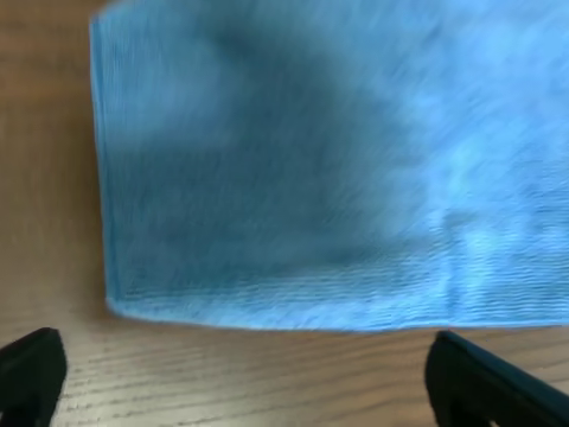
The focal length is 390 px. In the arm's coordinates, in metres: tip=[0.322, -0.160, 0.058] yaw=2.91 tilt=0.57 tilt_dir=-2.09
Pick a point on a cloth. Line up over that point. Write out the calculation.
Cloth: at (336, 166)
Where the gripper would land: (213, 311)
Error right in the image ≈ 0.052 m
Error up in the image ≈ 0.061 m
Image right, in the arm's axes = (cos(yaw), sin(yaw)) = (cos(2.91), sin(2.91)) = (-0.973, 0.230)
Image up, in the arm's axes = (-sin(yaw), cos(yaw)) = (-0.230, -0.973)
Move = error right · image right + error up · image up = 0.052 · (-0.973, 0.230) + 0.061 · (-0.230, -0.973) = (-0.065, -0.047) m
New position = tip + move = (0.322, -0.160) + (-0.065, -0.047) = (0.257, -0.207) m
Length of the move = √((-0.065)² + (-0.047)²) = 0.080 m
Already lined up (within 0.02 m)? 0.080 ≥ 0.02, so no
